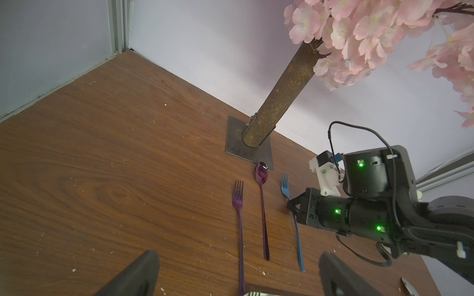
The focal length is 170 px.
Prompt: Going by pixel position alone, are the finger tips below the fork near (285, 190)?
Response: yes

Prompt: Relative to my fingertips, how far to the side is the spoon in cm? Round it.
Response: right: 6

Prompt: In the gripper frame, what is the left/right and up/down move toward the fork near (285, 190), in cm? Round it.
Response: right: 13, down: 19

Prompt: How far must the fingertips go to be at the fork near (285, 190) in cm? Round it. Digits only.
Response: 39

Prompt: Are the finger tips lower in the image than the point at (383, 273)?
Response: no

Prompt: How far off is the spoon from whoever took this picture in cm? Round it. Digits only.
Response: 44

